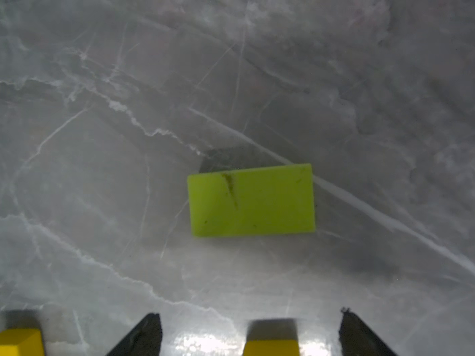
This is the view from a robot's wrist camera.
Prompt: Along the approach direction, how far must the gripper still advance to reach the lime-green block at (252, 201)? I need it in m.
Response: About 0.032 metres, forward only.

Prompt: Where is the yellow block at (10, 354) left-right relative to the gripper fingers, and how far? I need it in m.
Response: Close to 0.138 metres left.

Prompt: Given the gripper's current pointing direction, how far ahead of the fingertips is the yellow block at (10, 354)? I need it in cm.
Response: Still 1.9 centimetres.

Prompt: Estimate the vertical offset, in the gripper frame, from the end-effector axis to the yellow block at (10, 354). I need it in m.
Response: The gripper's vertical error to the yellow block at (10, 354), expressed in its own frame, is 0.050 metres down.

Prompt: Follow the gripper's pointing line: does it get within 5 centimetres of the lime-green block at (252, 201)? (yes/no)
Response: Yes.

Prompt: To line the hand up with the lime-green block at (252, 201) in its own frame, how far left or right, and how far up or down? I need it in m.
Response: It's 0.005 metres right and 0.039 metres up in the gripper's frame.

